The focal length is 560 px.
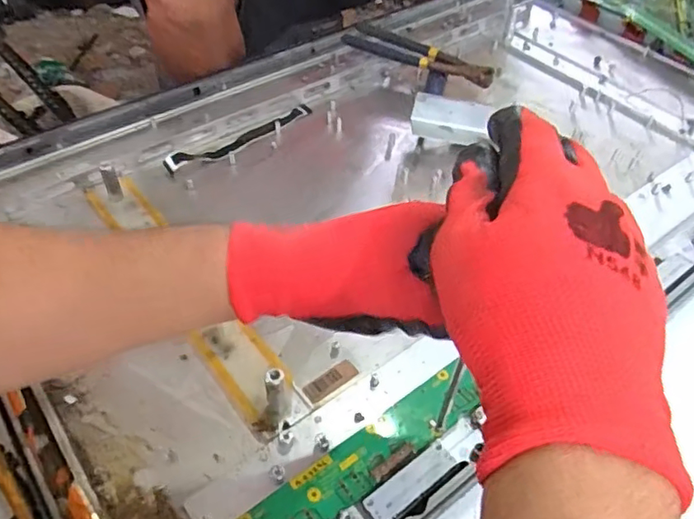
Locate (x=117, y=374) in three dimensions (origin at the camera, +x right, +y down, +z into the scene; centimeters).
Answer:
(-20.0, 10.0, 48.1)

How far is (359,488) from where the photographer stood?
41.1cm

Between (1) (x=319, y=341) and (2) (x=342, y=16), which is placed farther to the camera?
(2) (x=342, y=16)

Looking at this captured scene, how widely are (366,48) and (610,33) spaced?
406mm

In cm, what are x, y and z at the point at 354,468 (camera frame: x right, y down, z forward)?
(0.6, 15.8, 42.1)

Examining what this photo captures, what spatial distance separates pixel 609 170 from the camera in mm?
694

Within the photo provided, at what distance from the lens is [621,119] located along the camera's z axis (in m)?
0.77

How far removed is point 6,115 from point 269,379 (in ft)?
2.95

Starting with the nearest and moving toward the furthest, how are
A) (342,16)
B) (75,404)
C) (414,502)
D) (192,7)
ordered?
(414,502), (75,404), (192,7), (342,16)

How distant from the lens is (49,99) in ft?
3.50

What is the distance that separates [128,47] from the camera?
58.16 inches

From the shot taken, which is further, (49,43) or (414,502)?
(49,43)

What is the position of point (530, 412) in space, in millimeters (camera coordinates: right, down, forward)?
(57, 47, 174)

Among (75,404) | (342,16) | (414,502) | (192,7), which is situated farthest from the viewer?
(342,16)

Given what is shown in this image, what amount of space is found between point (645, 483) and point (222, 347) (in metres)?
0.39

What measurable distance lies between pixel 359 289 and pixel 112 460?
0.891 ft

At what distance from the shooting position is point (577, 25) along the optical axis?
0.95m

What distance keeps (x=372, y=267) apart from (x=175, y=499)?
253mm

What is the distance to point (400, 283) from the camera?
0.29 meters

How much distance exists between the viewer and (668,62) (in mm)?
868

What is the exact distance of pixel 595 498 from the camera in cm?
15.5

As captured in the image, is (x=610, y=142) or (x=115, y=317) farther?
(x=610, y=142)
